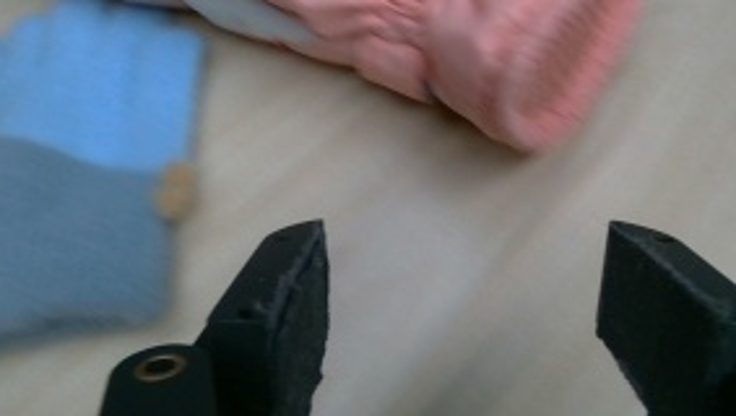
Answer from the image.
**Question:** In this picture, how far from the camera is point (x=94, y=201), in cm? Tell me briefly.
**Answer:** Somewhere near 17.5 cm.

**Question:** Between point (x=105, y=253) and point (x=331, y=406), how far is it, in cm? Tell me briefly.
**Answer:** roughly 7.9 cm

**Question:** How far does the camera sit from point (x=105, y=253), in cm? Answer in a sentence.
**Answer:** I'd say 16.6 cm.

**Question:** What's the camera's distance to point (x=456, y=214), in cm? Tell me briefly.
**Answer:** Around 16.6 cm.

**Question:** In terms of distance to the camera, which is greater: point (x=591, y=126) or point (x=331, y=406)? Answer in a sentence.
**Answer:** Point (x=591, y=126) is further.

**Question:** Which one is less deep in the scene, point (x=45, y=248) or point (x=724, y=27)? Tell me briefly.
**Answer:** Looks like point (x=45, y=248).

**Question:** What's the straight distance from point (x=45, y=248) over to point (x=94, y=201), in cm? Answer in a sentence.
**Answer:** The distance is about 1.9 cm.

